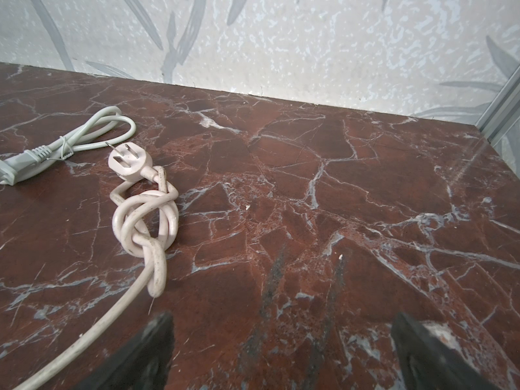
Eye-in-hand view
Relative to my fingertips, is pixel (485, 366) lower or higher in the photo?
lower

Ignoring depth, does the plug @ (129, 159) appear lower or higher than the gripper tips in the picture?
higher

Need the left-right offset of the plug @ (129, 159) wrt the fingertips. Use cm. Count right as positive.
-15.1

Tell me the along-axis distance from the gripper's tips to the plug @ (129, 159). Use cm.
15.6

